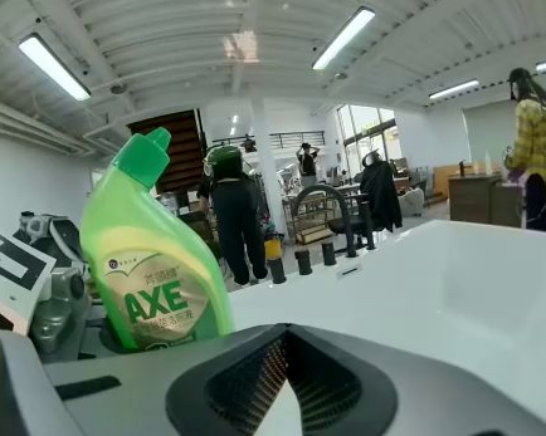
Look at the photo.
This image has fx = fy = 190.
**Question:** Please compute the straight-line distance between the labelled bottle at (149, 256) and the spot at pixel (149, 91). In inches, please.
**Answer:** 142.1 inches

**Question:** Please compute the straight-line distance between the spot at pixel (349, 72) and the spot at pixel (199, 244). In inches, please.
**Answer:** 150.4 inches

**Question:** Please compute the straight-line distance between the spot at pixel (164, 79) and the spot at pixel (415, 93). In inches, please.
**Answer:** 185.5 inches

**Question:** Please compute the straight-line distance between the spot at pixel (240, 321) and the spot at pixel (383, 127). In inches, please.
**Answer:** 221.7 inches

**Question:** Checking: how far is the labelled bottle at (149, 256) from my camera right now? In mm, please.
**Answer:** 99 millimetres

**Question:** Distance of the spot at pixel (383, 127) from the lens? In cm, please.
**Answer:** 440.2 centimetres

